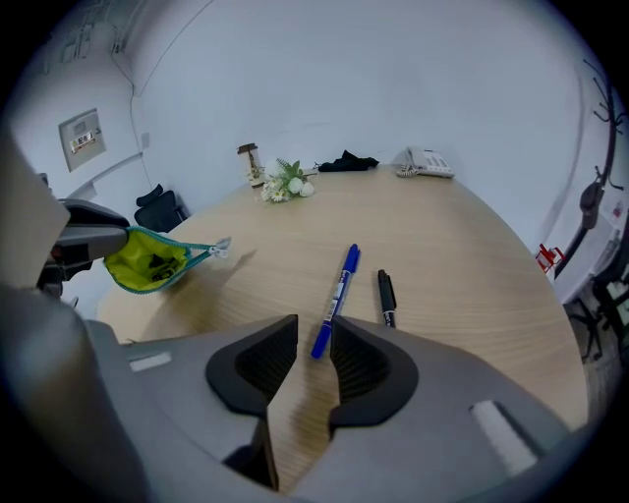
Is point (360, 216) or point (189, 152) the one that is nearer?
point (360, 216)

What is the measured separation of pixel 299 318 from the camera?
14.0 centimetres

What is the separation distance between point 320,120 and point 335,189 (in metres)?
0.44

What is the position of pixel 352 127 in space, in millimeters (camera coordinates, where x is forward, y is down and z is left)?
(552, -537, -169)

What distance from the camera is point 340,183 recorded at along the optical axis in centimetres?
46.1

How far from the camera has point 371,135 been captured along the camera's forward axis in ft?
1.80

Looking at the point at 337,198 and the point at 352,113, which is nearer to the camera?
the point at 337,198

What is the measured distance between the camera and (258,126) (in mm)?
653

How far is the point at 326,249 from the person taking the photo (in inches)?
8.59

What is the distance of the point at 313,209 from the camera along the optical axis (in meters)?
0.33

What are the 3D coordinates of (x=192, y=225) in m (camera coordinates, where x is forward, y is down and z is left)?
(0.425, -0.074, 0.421)

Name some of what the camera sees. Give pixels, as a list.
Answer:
- pencil pouch (150, 262)

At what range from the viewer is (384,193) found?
0.35 m

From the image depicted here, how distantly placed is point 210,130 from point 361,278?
1238mm

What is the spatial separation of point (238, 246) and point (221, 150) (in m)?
0.97

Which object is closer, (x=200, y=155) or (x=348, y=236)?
(x=348, y=236)

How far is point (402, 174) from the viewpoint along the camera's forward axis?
1.423ft

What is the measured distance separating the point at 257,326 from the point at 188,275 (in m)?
0.25
